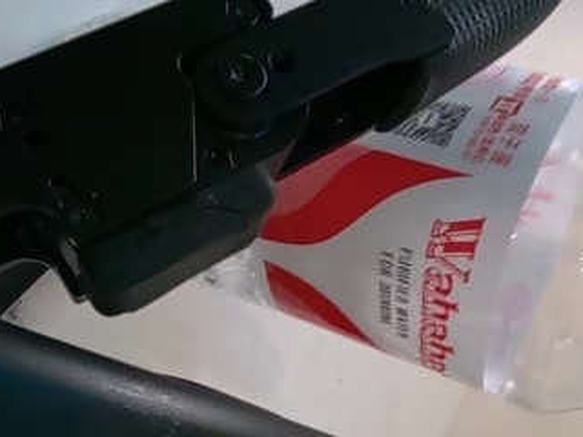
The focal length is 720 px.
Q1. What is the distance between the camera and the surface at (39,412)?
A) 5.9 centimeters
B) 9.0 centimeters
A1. A

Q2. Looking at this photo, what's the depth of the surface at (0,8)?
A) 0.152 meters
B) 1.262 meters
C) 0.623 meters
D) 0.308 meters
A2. A

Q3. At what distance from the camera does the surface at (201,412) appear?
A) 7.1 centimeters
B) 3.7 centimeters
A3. A

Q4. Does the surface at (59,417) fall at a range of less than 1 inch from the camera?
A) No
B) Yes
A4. A

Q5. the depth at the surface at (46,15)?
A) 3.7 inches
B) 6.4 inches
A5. B

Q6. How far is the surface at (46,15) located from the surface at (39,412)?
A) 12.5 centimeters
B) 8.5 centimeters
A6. A

